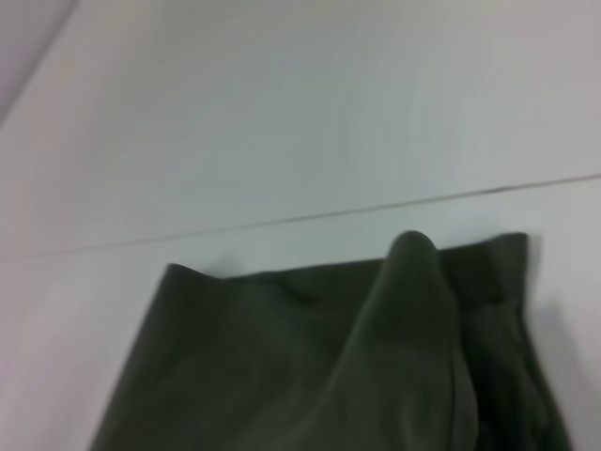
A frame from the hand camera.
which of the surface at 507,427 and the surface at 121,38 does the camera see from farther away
The surface at 121,38

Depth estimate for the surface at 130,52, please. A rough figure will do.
About 28 inches

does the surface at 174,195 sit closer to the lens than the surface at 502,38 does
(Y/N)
N

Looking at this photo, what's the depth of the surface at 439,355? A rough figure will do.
About 10 inches

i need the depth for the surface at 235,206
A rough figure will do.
About 17 inches

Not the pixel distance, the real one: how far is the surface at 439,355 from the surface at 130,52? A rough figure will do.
About 24 inches

